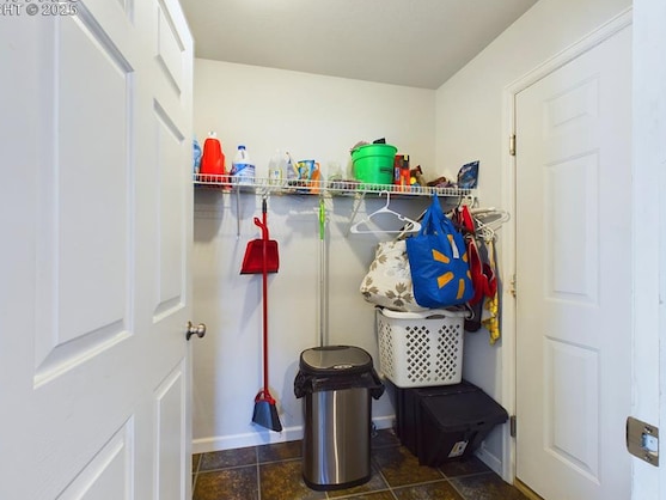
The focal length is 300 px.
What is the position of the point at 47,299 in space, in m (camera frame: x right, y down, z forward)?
(-0.40, 0.07, 0.39)

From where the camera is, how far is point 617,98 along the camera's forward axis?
1.23 metres

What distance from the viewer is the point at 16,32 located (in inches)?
13.9

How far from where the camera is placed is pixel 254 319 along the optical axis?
185cm

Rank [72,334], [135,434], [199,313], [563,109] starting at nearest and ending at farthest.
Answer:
[72,334] < [135,434] < [563,109] < [199,313]

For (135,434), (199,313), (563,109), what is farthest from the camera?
(199,313)

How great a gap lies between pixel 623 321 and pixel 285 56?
2101mm

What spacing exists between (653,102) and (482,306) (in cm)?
140

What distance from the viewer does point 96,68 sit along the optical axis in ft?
1.70

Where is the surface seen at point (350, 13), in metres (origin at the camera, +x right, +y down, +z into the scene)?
(0.08, -1.18, 1.56)

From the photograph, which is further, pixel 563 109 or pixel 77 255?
pixel 563 109

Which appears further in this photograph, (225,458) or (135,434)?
(225,458)

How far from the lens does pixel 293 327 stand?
191 cm

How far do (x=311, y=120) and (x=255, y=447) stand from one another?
2.11m

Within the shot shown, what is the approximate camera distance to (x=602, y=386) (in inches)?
49.2

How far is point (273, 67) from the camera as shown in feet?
6.39

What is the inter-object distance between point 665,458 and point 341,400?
120cm

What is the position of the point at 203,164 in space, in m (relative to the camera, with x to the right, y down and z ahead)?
(-0.70, -0.46, 1.58)

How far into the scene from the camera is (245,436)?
179cm

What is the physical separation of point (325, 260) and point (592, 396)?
1404 mm

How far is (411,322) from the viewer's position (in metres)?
1.69

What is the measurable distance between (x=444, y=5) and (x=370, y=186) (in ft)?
2.97

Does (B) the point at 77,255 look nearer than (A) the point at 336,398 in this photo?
Yes
